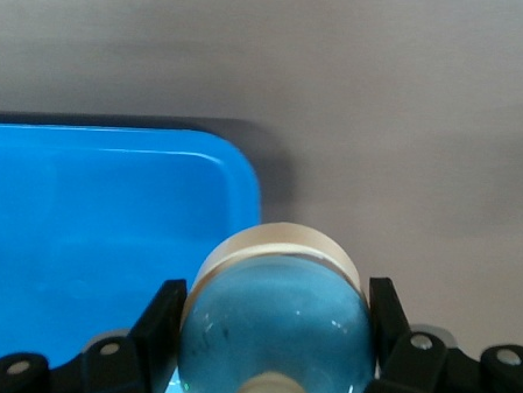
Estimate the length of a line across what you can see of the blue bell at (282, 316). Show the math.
True size: about 5.5 cm
Opposite edges: (182, 316), (368, 316)
Size in the image = 368 - 182 = 186 px
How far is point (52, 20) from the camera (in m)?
0.263
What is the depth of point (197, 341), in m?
0.123
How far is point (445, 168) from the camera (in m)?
0.273
